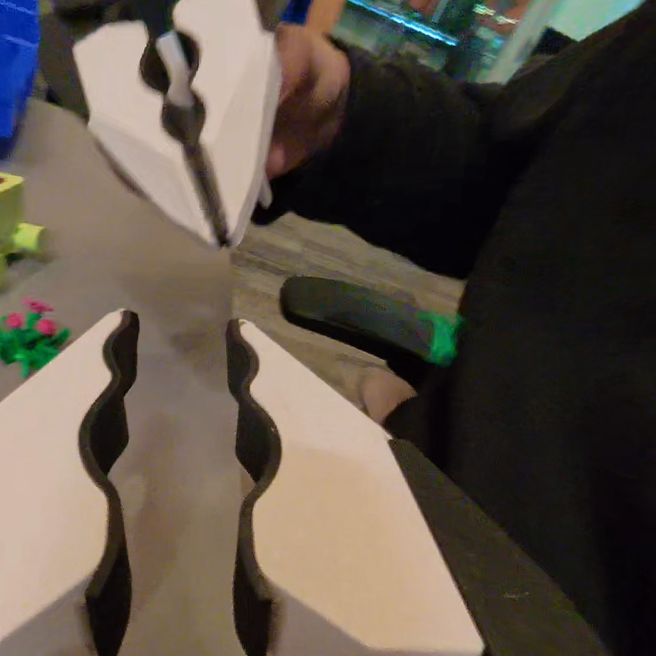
Operator: What distance is there between pixel (446, 157) and the black sleeve at (414, 150), in centimetres?
Robot: 2.4 centimeters.
Operator: Is the black sleeve at (414, 150) set back farther from the camera than pixel (342, 654)?
Robot: Yes.
Operator: Next, the distance between pixel (650, 173) and pixel (342, 654). [centimetres]
Robot: 26.4 centimeters.
Operator: distance camera pixel (100, 93)
[centimetres]
Robot: 17.3 centimeters.
